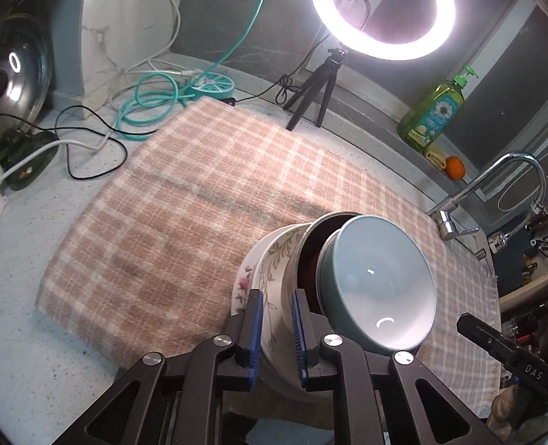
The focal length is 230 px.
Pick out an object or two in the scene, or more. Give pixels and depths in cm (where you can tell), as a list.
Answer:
- faucet (445,220): 41.7 cm
- plaid cloth (191,196): 27.3 cm
- floral plate (245,282)

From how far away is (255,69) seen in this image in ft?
1.557

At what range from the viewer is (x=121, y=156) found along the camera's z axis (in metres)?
0.302

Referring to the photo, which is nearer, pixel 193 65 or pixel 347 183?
pixel 347 183

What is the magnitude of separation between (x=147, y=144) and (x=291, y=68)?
369 millimetres

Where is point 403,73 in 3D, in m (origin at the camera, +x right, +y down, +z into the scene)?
(0.351, -0.418, 0.465)

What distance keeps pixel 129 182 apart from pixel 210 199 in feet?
0.365

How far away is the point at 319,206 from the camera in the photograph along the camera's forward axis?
31.8 cm

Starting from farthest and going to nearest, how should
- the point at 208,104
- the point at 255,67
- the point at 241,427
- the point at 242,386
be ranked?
the point at 255,67, the point at 208,104, the point at 241,427, the point at 242,386

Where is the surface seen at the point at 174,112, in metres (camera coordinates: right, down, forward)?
(-0.196, -0.220, 0.392)

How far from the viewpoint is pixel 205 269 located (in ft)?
0.768

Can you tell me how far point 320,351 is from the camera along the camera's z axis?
0.073 meters

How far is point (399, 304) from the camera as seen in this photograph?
0.501 feet

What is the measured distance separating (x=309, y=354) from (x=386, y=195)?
422 millimetres

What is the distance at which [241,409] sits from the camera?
0.171m

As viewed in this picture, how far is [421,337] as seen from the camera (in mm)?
129

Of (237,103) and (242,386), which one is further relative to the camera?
(237,103)

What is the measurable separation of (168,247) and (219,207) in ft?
0.263
